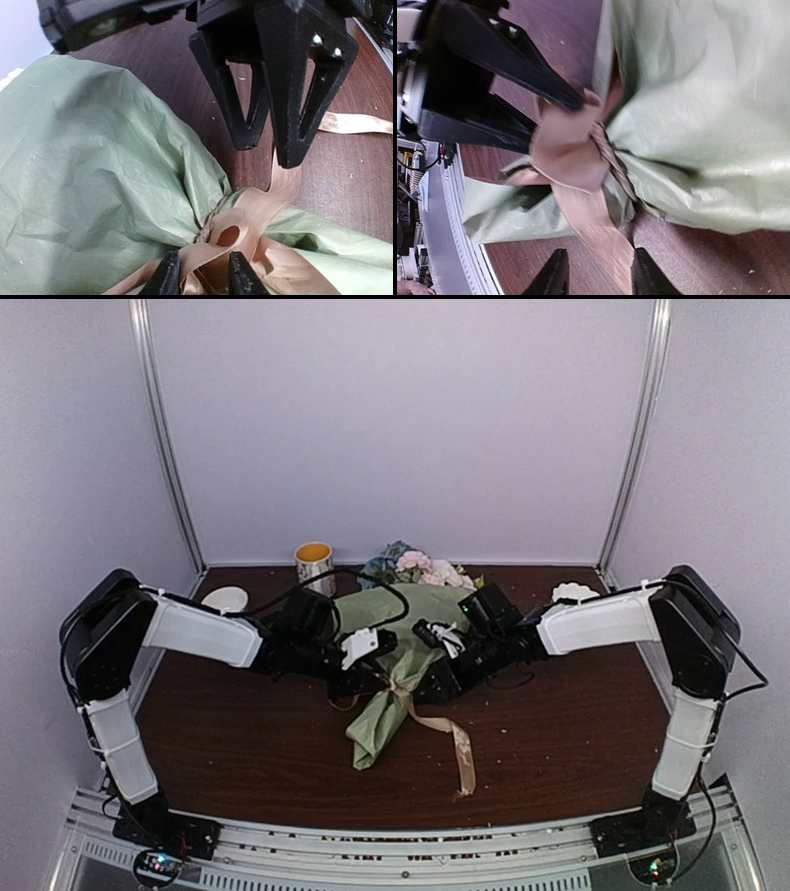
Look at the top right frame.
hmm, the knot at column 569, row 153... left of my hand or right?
left

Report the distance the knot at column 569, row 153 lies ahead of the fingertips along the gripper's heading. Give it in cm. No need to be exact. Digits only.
3

